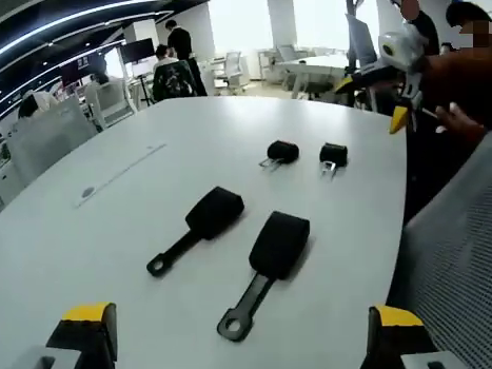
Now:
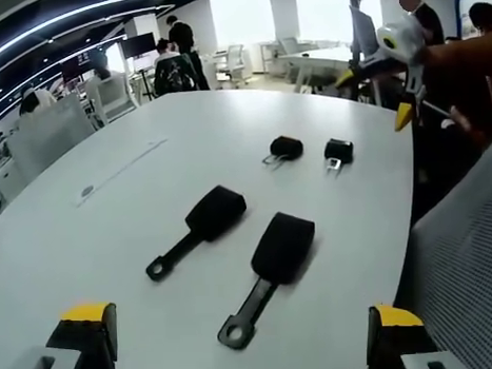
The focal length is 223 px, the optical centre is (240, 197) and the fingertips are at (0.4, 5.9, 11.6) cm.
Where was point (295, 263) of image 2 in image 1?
[291, 259]
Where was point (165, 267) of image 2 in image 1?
[166, 264]
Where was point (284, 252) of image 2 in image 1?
[280, 249]
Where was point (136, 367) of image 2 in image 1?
[136, 361]
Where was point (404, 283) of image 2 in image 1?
[396, 279]
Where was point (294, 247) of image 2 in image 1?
[289, 244]
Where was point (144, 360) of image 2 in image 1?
[144, 353]
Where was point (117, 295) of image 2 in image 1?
[117, 293]
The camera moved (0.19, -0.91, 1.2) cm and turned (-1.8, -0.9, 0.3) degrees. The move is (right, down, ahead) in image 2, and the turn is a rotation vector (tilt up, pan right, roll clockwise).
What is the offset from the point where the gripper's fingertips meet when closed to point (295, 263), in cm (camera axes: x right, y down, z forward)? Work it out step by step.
In image 1: (291, 259)
Lens distortion: small
With the camera's turn undone = (291, 259) rotated by (1.8, 0.9, -0.3) degrees = (295, 251)
Parallax in y = 251 - 263 = -12 px
Pixels from centre = 251 - 197 = 54 px
Depth = (focal length · move down - pixels from centre · move ahead) / parallax = (223 · (-0.91) - 54 · 1.2) / (-12) = (-202.93 - 64.8) / (-12) = -267.73 / (-12) = 22.3 cm
Right of the camera ≈ 5.8 cm
Down from the camera ≈ 6.9 cm
From the fingertips = (right, down, depth) - fingertips = (5.8, 6.9, 22.3) - (0.4, 5.9, 11.6) = (5.4, 1.0, 10.7) cm
Would closing now pinch that exact spot? no
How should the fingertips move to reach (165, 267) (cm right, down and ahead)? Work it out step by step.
In image 1: (166, 264)
Lens distortion: small
With the camera's turn undone = (166, 264) rotated by (1.8, 0.9, -0.3) degrees = (171, 256)
Parallax in y = 256 - 267 = -11 px
Pixels from centre = 256 - 197 = 59 px
Depth = (focal length · move down - pixels from centre · move ahead) / parallax = (223 · (-0.91) - 59 · 1.2) / (-11) = (-202.93 - 70.8) / (-11) = -273.73 / (-11) = 24.9 cm
Right of the camera ≈ -8.9 cm
Down from the camera ≈ 8.4 cm
From the fingertips = (right, down, depth) - fingertips = (-8.9, 8.4, 24.9) - (0.4, 5.9, 11.6) = (-9.3, 2.5, 13.3) cm
Would closing now pinch that exact spot? no
